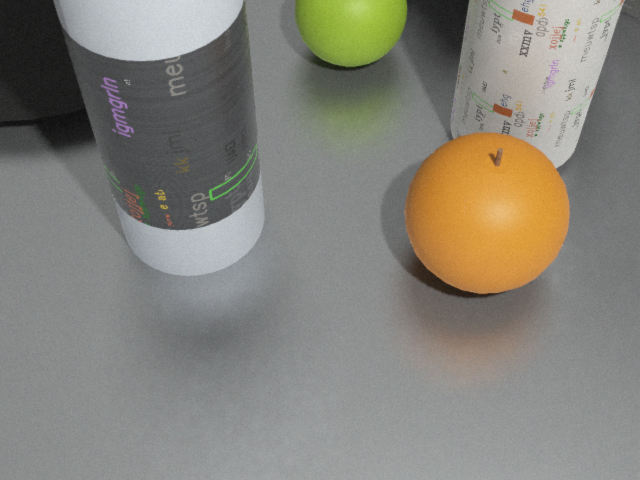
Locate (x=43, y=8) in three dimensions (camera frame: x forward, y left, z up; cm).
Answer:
(59.2, 17.7, 14.8)

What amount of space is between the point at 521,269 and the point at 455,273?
3.0cm

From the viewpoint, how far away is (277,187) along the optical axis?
1.677ft

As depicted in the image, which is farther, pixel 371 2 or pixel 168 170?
pixel 371 2

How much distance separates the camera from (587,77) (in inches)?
17.93

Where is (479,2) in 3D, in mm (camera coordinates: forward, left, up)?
(439, -76, 113)

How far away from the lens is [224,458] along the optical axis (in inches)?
16.53

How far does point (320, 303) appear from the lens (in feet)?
1.533

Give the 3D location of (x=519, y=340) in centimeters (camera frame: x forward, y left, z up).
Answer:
(45.4, -9.8, -4.9)

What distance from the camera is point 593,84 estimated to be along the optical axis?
18.44 inches

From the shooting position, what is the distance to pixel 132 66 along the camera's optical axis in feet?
1.174

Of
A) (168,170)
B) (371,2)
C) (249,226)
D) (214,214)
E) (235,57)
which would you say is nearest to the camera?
(235,57)

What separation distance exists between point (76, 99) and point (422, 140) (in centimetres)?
20.0

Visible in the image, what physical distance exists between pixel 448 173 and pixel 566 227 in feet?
0.207

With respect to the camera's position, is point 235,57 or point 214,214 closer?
point 235,57

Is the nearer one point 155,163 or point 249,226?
point 155,163

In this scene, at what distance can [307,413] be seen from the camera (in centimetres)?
43.2

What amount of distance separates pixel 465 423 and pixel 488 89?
16.6 cm

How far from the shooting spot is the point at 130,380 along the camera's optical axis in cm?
44.3

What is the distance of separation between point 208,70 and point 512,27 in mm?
149

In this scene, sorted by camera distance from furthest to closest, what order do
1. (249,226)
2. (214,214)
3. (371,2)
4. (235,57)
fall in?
(371,2), (249,226), (214,214), (235,57)

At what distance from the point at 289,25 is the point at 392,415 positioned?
27.3 cm

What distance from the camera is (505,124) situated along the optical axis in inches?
18.78
